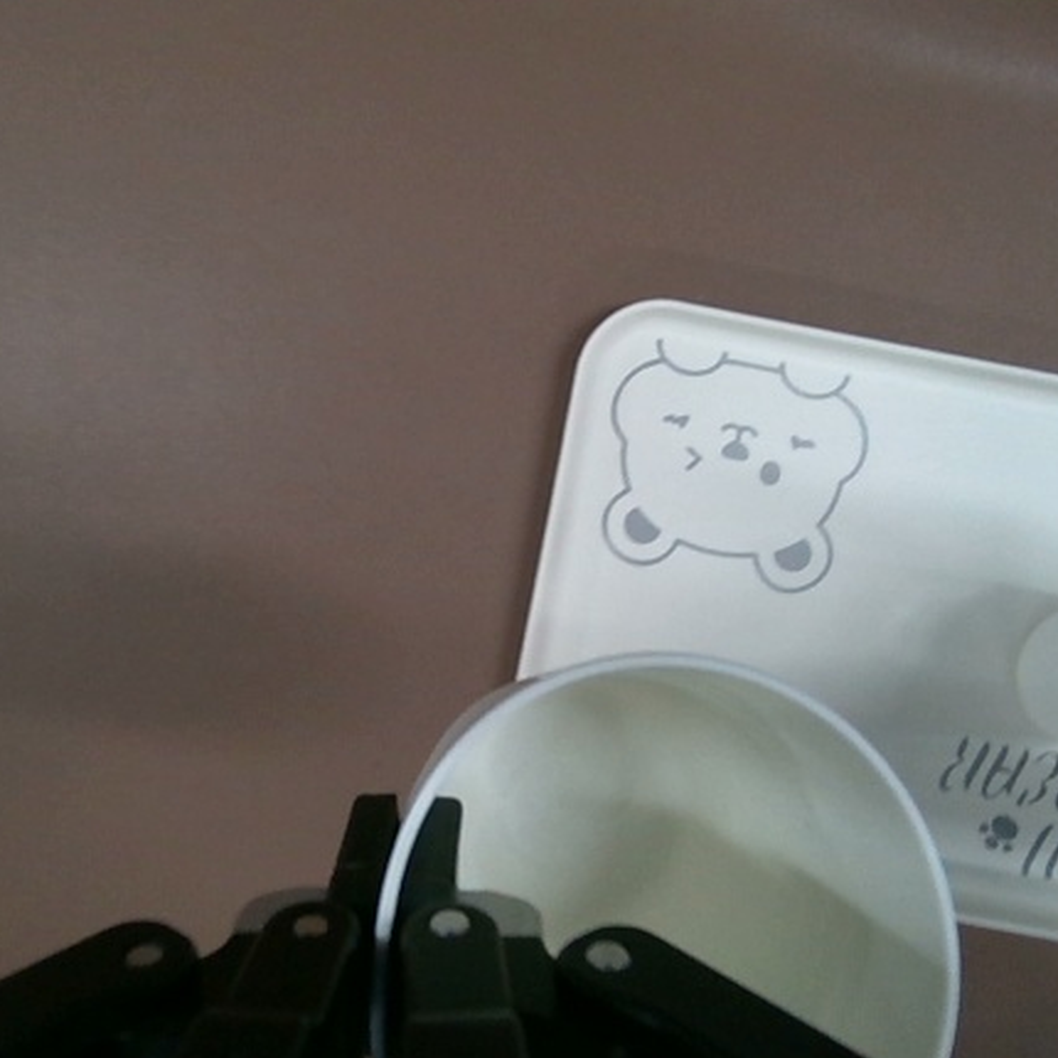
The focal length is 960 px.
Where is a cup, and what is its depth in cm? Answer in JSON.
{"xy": [670, 795], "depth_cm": 19.5}
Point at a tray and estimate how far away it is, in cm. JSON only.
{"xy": [906, 503], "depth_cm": 38.2}
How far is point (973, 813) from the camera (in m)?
0.388
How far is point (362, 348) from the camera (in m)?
0.386
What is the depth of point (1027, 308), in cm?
38.0
